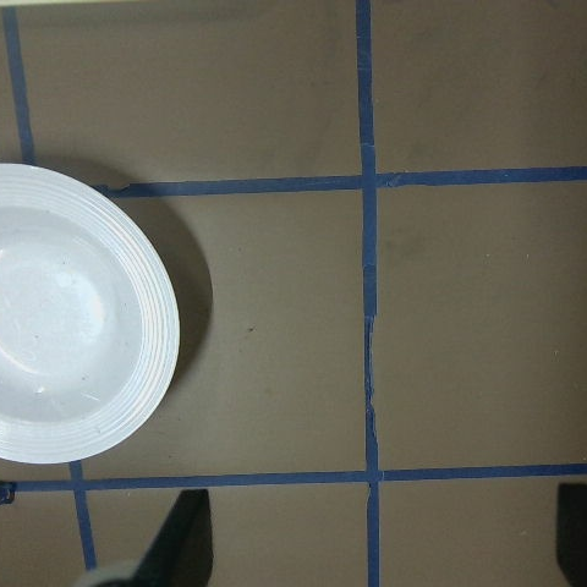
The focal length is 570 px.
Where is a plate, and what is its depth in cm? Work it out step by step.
Pixel: (61, 327)
Endpoints: (61, 175), (61, 461)
Size in the image = 461 - 175 = 286 px
Real size ≈ 21.4 cm
Distance = focal length * real size / size in the image = 570 * 21.4 / 286 = 42.7 cm
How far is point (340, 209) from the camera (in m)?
0.42
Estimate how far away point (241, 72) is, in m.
0.39
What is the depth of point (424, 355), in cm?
44.3
